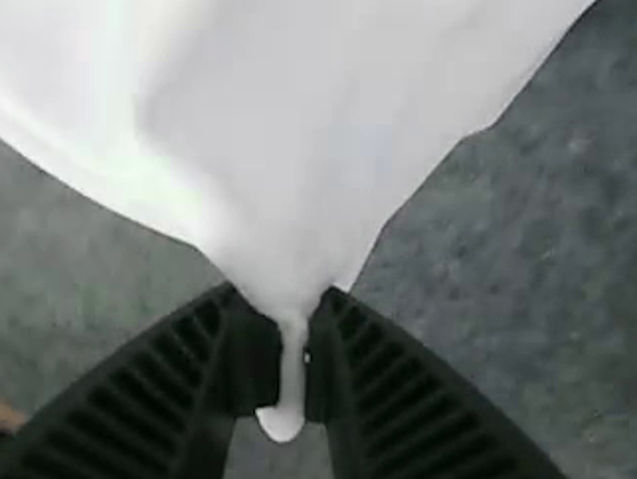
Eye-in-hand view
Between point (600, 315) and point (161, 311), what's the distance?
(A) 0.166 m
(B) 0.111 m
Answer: (B) 0.111 m
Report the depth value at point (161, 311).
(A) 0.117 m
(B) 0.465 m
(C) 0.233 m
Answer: (C) 0.233 m
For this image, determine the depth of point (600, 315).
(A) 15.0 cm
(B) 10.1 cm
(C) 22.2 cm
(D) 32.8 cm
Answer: (C) 22.2 cm
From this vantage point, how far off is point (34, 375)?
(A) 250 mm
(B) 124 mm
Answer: (A) 250 mm
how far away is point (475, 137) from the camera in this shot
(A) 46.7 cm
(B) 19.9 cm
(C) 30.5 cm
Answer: (B) 19.9 cm
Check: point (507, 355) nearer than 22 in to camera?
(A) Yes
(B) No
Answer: (A) Yes
